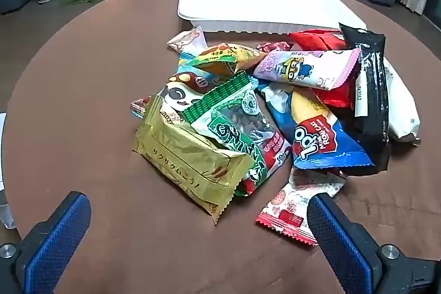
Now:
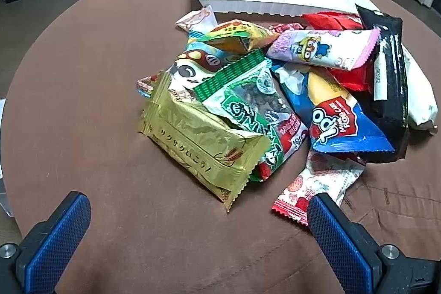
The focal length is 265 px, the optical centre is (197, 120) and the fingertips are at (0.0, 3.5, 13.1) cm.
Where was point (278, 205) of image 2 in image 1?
[262, 218]
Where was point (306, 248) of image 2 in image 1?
[288, 257]
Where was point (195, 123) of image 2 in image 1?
[184, 144]
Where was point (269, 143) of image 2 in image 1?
[253, 161]
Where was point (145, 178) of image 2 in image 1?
[139, 193]
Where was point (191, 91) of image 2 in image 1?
[181, 113]
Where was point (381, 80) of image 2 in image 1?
[361, 97]
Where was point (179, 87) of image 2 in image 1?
[169, 109]
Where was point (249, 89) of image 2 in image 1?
[234, 110]
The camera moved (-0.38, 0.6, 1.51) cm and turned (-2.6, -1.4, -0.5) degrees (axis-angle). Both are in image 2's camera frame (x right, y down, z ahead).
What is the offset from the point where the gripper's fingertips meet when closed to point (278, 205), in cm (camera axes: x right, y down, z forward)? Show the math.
In image 1: (262, 218)
Lens distortion: too large to triangulate
Depth by eye ~ 16.4 cm
Right of the camera ~ 5.4 cm
Down from the camera ~ 5.7 cm
From the fingertips = (right, down, depth) - fingertips = (5.4, 5.7, 16.4) - (0.0, 3.5, 13.1) = (5.4, 2.2, 3.3) cm
Between the fingers? no
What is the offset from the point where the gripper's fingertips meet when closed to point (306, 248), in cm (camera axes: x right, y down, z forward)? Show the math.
In image 1: (288, 257)
Lens distortion: too large to triangulate
Depth by eye ~ 14.7 cm
Right of the camera ~ 7.1 cm
Down from the camera ~ 8.3 cm
From the fingertips = (right, down, depth) - fingertips = (7.1, 8.3, 14.7) - (0.0, 3.5, 13.1) = (7.1, 4.8, 1.6) cm
Between the fingers? no
